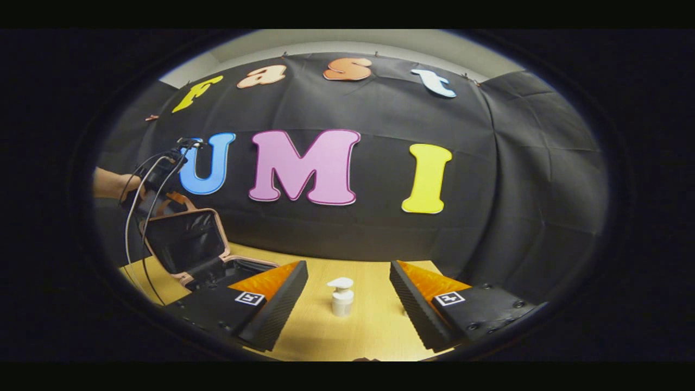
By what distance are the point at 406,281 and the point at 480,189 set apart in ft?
2.217

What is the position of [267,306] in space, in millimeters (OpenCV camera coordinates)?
(-44, 61, 64)

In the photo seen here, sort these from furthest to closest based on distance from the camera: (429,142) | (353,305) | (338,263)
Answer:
(338,263) → (429,142) → (353,305)

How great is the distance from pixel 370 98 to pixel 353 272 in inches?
26.98

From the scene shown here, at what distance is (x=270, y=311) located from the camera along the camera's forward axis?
0.060 metres

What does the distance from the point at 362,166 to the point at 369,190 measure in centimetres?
8.6

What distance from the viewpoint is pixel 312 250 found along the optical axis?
1.914 ft

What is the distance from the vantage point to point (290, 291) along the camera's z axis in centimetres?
9.4

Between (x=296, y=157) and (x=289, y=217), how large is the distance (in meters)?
0.224

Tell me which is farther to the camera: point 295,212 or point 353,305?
point 295,212

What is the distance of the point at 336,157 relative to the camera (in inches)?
18.46

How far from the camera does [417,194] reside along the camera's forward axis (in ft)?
1.675

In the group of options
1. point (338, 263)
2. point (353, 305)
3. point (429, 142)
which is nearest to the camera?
point (353, 305)

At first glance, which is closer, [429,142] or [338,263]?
[429,142]

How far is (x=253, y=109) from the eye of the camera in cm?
40.3

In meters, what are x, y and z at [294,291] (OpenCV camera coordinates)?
(-0.040, 0.070, 0.102)

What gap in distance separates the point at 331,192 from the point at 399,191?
0.705ft

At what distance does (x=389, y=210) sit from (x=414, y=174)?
161mm

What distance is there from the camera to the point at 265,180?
484 millimetres

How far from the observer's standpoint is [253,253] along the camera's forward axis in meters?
0.600

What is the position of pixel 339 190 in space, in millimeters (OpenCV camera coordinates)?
(-25, -61, 502)

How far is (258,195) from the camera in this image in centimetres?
50.0
